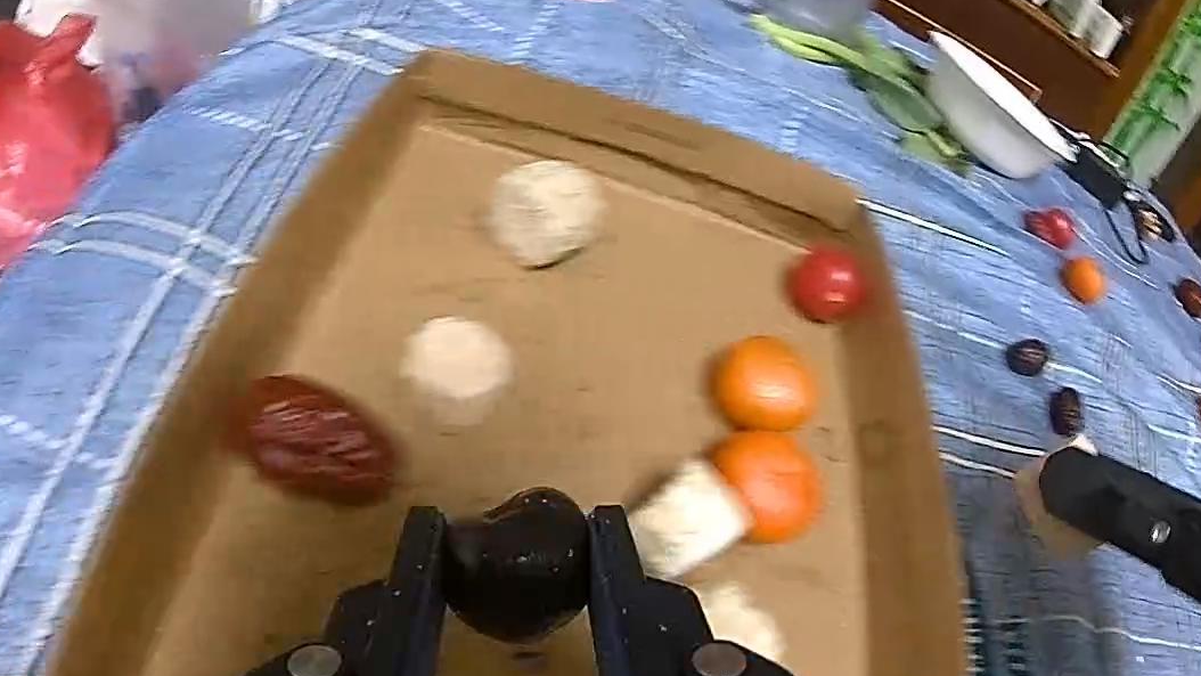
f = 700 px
To slide the orange at (769, 469) until it touches the dark wrinkled date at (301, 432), which way, right or left, must the orange at (769, 469) be pushed as seen in the image?
left

Splitting the image with a vertical line between the orange at (769, 469) and the dark wrinkled date, is the dark wrinkled date in the left or right part?
left

